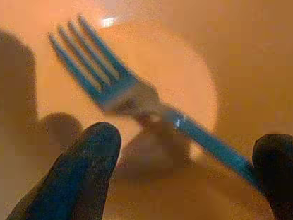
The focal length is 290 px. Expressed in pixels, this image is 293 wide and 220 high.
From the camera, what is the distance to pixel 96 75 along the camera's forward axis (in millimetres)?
147

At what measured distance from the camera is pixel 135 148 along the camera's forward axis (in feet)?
0.47

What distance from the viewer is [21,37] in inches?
5.16

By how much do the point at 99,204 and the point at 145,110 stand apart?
74 millimetres

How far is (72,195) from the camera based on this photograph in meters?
0.06

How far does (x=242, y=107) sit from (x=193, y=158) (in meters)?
0.04

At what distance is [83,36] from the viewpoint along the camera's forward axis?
15.0 cm

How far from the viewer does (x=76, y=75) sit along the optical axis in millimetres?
146

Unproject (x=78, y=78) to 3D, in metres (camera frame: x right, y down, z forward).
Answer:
(-0.034, -0.016, 0.146)

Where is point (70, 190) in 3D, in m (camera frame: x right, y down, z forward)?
(-0.017, 0.018, 0.065)

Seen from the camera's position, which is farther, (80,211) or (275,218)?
(275,218)

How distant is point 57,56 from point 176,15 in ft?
0.21

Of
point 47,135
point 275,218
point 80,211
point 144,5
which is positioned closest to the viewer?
point 80,211

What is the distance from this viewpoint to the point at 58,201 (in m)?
0.06

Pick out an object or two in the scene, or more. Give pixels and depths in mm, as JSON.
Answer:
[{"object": "fork", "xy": [147, 104], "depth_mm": 148}]

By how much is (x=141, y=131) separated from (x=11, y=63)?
6.6cm

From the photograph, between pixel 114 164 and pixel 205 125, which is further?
pixel 205 125

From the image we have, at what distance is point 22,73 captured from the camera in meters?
0.13
